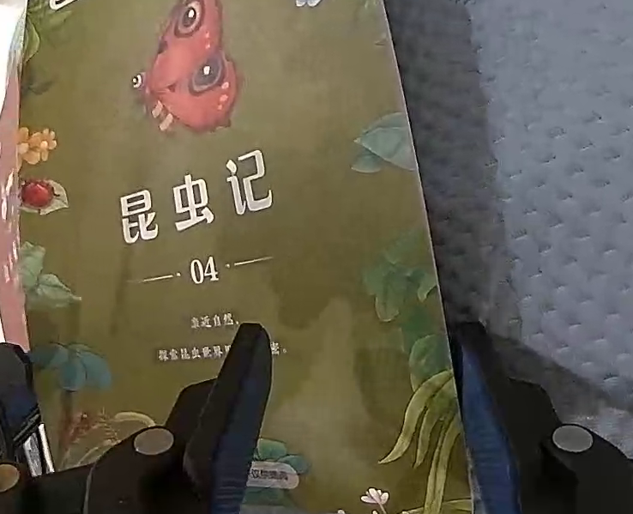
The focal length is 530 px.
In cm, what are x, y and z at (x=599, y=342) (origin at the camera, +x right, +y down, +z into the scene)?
(5.7, 1.9, 9.6)

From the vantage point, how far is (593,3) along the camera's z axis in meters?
0.083

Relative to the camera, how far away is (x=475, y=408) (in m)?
0.095

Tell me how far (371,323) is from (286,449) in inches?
1.85

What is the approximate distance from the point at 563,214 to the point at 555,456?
0.160 feet

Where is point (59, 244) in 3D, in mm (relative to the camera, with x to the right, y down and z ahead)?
(-98, -3, 185)

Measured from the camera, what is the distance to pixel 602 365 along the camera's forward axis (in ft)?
0.316

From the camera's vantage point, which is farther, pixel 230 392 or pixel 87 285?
pixel 87 285

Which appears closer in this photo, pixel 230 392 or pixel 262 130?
pixel 230 392

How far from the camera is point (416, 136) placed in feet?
0.392

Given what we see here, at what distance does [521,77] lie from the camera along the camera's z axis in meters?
0.098

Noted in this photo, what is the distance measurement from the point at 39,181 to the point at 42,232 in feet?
0.067

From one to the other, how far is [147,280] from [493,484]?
0.124m

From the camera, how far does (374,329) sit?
124 millimetres

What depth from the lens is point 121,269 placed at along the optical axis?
17.3 cm

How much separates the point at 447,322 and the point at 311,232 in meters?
0.040

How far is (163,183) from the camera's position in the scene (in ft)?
0.534

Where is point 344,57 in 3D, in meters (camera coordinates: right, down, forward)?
(0.007, -0.049, 0.124)

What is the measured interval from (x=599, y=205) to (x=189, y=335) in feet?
0.393

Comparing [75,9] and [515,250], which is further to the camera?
[75,9]

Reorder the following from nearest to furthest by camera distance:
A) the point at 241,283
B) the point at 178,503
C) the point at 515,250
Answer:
the point at 178,503 < the point at 515,250 < the point at 241,283

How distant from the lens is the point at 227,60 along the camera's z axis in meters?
0.147

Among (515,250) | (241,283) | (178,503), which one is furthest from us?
(241,283)
